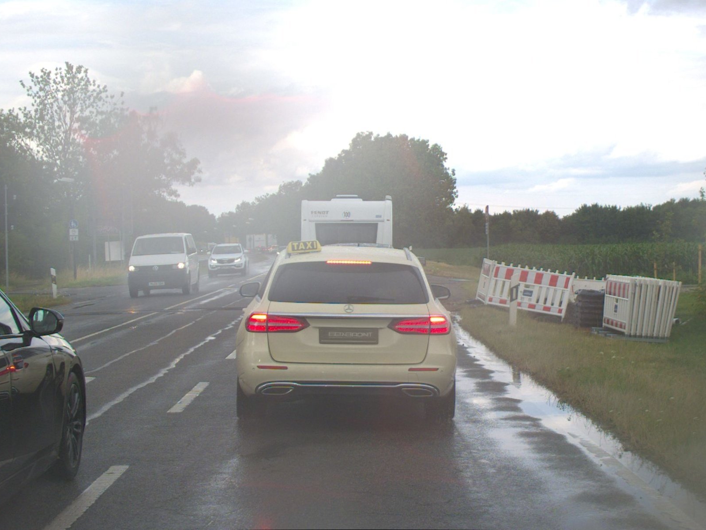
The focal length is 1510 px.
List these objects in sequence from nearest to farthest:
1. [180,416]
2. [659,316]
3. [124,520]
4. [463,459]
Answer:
[124,520]
[463,459]
[180,416]
[659,316]

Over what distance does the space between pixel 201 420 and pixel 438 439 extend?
1.99 meters

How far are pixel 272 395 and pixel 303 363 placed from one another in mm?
352

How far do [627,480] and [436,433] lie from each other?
2309 millimetres

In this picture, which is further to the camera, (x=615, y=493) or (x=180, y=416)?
(x=180, y=416)

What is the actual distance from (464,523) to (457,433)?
3701 millimetres

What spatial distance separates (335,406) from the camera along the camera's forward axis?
11.7 meters

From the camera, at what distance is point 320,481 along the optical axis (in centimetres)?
967

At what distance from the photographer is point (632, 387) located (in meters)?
14.1

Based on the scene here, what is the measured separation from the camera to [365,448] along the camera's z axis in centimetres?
1157

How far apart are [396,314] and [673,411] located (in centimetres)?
241

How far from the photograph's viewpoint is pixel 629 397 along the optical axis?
13.5m

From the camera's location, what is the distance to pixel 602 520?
8.33 metres

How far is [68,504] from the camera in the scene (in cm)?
879

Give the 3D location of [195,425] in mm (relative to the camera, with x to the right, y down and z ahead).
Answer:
(-1273, 1292, 12212)

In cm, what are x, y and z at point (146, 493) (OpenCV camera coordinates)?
(-126, 138, 920)

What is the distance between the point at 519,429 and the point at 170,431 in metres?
2.76

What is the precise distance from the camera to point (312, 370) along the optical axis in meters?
11.6

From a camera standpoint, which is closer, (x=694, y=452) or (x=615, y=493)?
(x=615, y=493)

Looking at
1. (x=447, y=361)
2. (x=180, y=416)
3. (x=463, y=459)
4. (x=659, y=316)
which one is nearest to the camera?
(x=463, y=459)

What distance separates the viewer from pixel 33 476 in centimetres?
778

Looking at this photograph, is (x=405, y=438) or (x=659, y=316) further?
(x=659, y=316)

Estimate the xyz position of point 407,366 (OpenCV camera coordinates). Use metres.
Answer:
(0.42, 0.78, 11.73)
